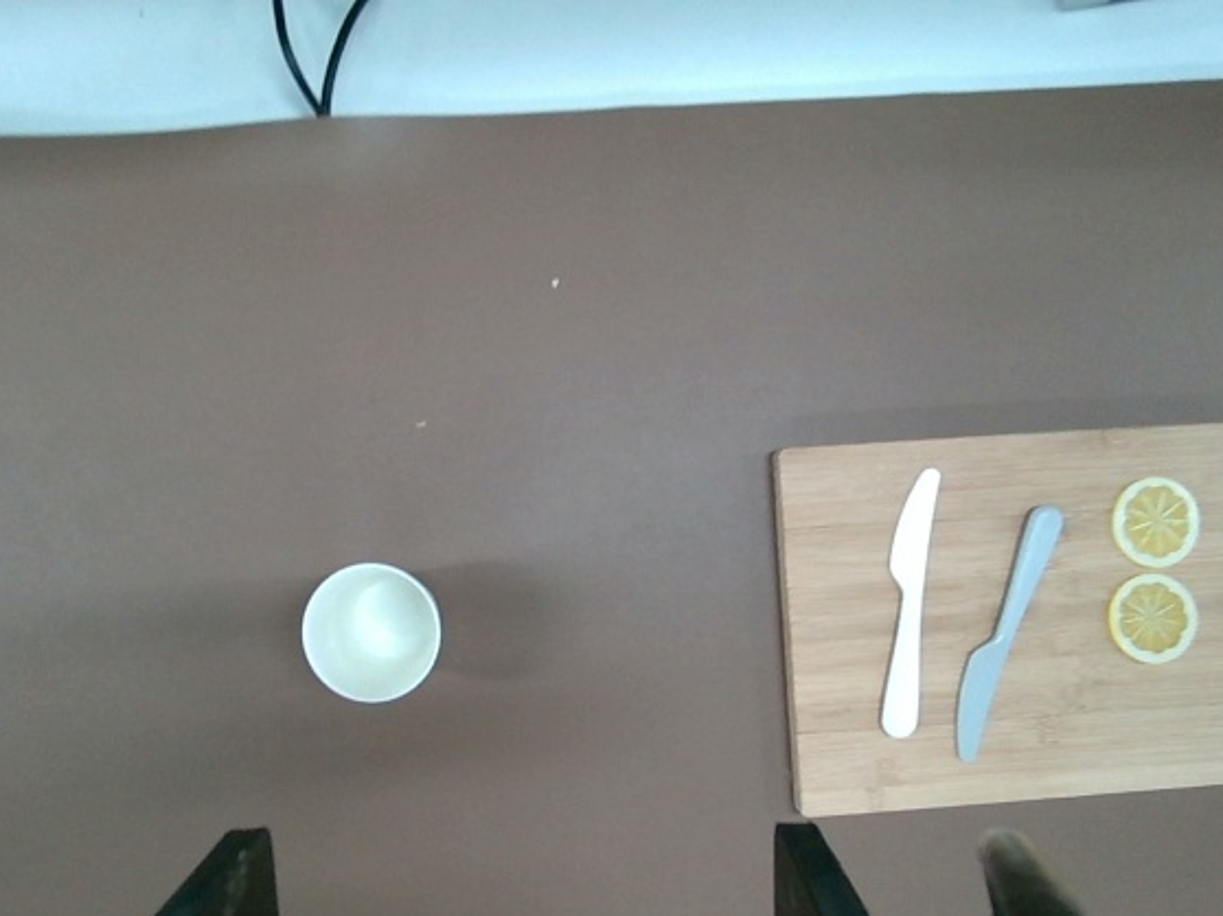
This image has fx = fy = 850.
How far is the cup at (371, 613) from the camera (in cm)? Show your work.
Physical size ≈ 8.0 cm
Endpoints: (371, 564), (371, 702)
Apparent size = 702 − 564 = 138 px
Depth = focal length × physical size / apparent size = 850 × 8.0 / 138 = 49.3 cm
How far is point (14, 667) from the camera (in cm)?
54.0
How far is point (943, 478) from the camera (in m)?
0.55
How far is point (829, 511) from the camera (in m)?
0.54
